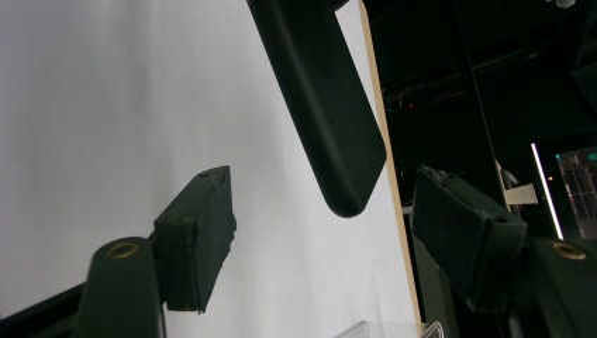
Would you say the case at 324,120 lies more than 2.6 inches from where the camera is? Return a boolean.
True
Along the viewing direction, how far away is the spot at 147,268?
2.4 inches.
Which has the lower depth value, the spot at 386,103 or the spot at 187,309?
The spot at 187,309.
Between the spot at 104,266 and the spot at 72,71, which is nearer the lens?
The spot at 104,266.
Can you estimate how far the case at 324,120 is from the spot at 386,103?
80.3 inches.
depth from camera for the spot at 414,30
56.9 inches.
